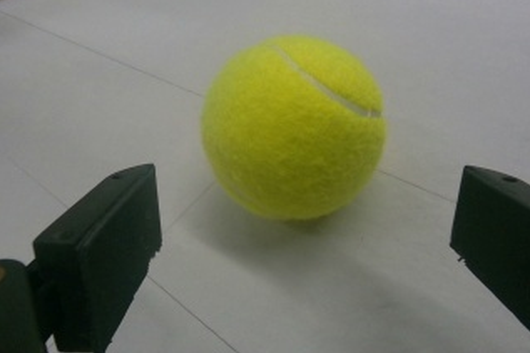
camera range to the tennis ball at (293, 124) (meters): 0.106
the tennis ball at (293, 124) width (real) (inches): 2.4
